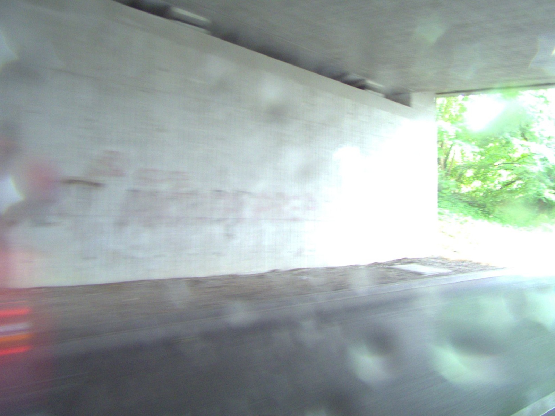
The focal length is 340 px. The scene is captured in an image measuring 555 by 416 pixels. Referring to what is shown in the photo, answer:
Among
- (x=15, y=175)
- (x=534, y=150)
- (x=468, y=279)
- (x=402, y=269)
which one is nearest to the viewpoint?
(x=15, y=175)

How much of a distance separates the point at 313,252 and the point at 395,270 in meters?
1.98

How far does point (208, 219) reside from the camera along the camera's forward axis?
725cm

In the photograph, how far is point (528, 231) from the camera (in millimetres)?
15404

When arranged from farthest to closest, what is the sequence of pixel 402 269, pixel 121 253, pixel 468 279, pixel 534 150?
1. pixel 534 150
2. pixel 402 269
3. pixel 468 279
4. pixel 121 253

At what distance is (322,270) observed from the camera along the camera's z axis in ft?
26.3

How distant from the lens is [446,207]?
1592 cm

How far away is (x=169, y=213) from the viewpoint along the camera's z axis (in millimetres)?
6790

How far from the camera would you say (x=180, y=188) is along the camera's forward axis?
694 cm

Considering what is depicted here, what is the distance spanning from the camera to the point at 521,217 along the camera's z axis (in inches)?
672

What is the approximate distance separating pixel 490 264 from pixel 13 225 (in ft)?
34.4

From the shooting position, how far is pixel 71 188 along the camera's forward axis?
173 centimetres

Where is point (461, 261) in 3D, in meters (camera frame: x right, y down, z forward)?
(5.11, 1.44, 9.61)

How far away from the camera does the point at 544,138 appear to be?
14893 mm

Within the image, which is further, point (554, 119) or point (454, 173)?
point (454, 173)

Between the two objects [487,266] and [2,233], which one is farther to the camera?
[487,266]

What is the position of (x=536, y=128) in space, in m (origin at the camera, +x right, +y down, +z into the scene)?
(10.39, -3.08, 13.94)

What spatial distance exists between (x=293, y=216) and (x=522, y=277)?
5.48 metres

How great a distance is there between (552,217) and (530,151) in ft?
16.3

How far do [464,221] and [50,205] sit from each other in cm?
1634

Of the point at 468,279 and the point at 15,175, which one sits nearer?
the point at 15,175

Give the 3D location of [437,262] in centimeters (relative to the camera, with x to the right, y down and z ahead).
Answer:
(431, 142, 931)

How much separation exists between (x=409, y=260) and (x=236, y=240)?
16.4ft
